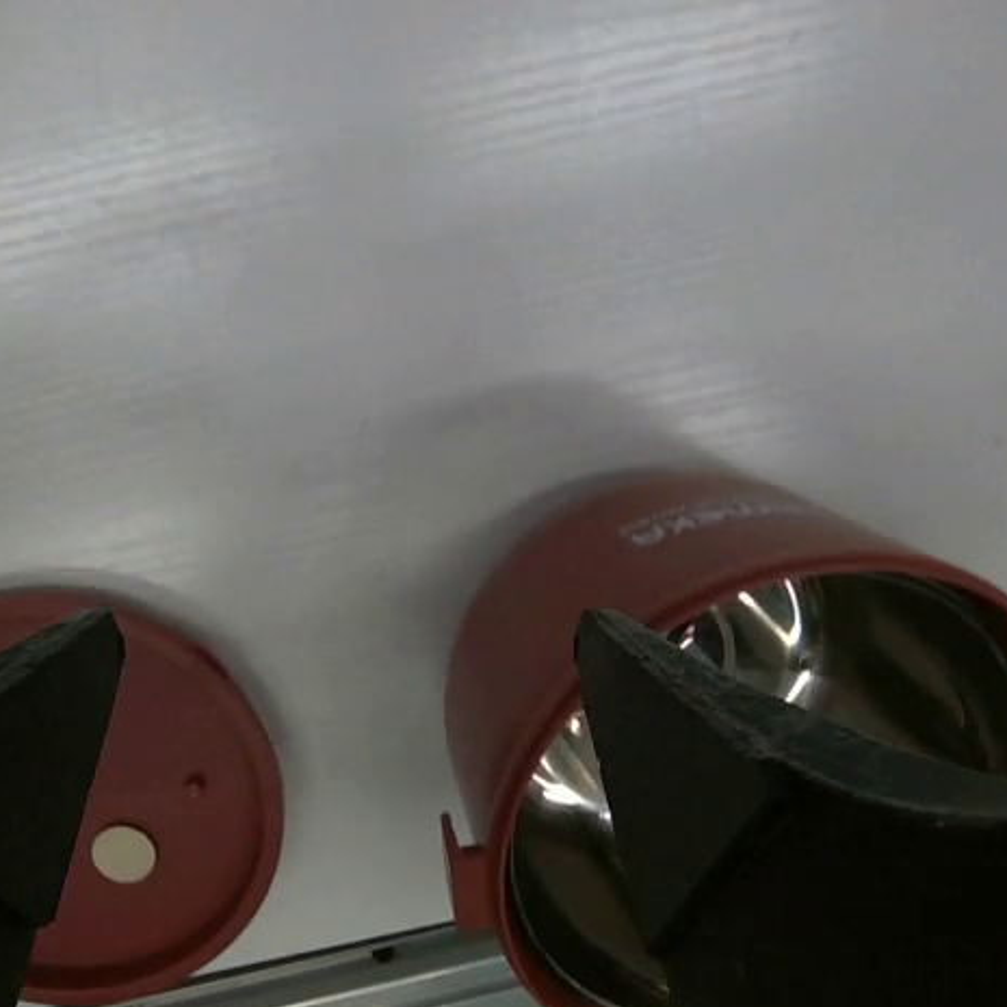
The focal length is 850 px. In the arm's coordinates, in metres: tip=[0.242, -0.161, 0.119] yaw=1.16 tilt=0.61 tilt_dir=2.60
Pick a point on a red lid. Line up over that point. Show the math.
Red lid: pixel (182, 817)
Going straight down, the gripper lands at: (326, 485)
Offset right in the image ≈ -0.050 m
Offset up in the image ≈ -0.110 m
Image right, in the arm's axes = (cos(yaw), sin(yaw)) = (cos(1.16), sin(1.16)) = (0.399, 0.917)
Image up, in the arm's axes = (-sin(yaw), cos(yaw)) = (-0.917, 0.399)
Move = offset right × image right + offset up × image up = -0.050 × (0.399, 0.917) + (-0.110) × (-0.917, 0.399) = (0.081, -0.090) m
Target = tip + move = (0.242, -0.161) + (0.081, -0.090) = (0.323, -0.251) m
Length of the move = √(0.081² + (-0.090)²) = 0.121 m
Lined up to begin with (within 0.02 m)? 0.121 ≥ 0.02, so no
